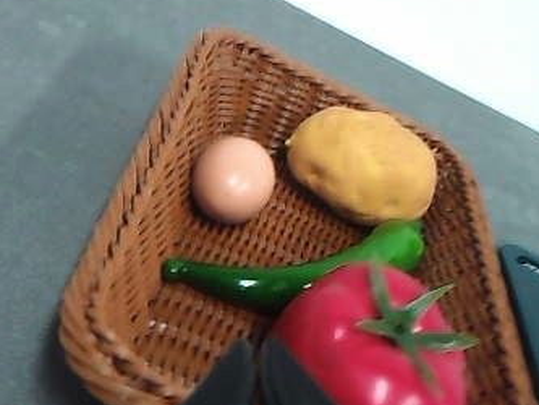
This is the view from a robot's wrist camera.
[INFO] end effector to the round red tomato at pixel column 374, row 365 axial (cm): 12.3
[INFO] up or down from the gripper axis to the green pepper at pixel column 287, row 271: down
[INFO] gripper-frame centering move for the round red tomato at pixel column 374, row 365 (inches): right 1.6, then down 3.3
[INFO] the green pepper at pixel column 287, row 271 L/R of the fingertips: right
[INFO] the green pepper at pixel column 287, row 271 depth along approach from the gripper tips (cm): 20.6
